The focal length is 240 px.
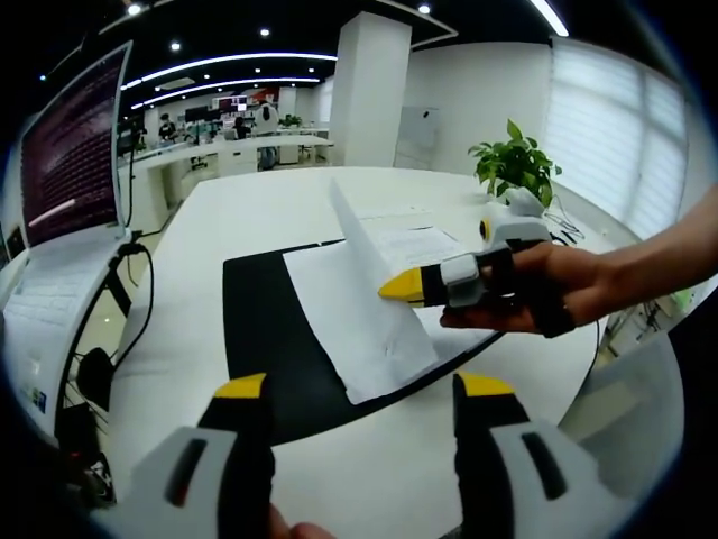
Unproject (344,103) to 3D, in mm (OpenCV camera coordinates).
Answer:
(-207, -2013, 2362)

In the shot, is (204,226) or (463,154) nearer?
(204,226)

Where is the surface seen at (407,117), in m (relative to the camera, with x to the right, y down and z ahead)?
(0.704, -2.344, 3.055)

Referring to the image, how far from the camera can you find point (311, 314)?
299 millimetres

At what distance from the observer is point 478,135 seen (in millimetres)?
2271

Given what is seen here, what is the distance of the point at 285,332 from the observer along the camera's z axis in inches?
10.76

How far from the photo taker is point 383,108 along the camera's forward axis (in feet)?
8.12

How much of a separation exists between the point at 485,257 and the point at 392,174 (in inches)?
37.96

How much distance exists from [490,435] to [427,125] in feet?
11.71

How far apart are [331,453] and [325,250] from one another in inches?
13.01

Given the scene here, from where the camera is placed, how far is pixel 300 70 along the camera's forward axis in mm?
5047

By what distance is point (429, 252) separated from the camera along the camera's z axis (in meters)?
0.44

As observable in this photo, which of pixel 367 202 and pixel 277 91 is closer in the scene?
pixel 367 202

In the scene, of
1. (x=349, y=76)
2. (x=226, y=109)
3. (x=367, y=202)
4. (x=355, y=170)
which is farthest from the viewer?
(x=226, y=109)

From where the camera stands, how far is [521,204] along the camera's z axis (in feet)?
0.65

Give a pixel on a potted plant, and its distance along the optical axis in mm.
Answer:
[515,168], 708 mm

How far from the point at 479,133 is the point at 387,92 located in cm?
123.8

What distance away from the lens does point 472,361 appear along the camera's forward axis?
260mm
